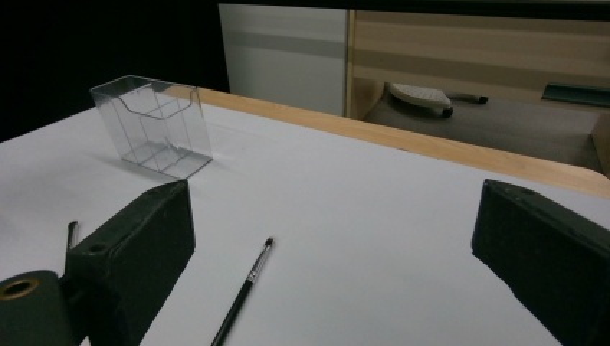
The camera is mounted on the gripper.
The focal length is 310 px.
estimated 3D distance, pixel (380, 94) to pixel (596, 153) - 1.1 meters
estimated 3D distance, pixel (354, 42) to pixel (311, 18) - 0.2 meters
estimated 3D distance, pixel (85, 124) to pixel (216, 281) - 0.4 meters
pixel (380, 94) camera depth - 2.0 meters
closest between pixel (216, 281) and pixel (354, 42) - pixel (216, 281)
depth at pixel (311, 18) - 1.4 meters
